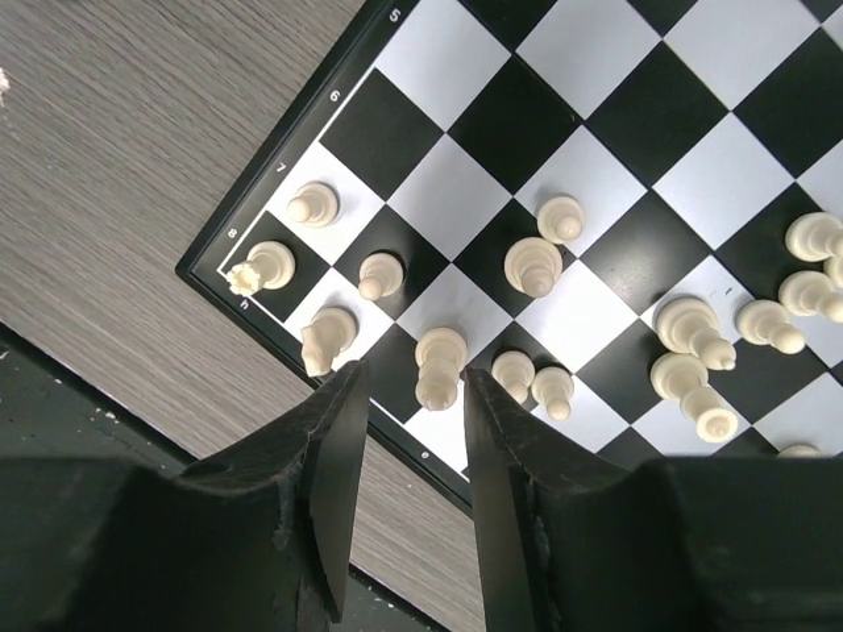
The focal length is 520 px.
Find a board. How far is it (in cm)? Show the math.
Position in the image: (455, 196)
Edges: (186, 252), (789, 252)
Apparent span = 789 - 186 = 603 px
Physical span ≈ 21.6 cm
Depth = focal length × physical span / apparent span = 520 × 21.6 / 603 = 18.6 cm
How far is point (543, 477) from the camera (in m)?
0.069
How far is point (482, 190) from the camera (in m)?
0.177
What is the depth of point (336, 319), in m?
0.190
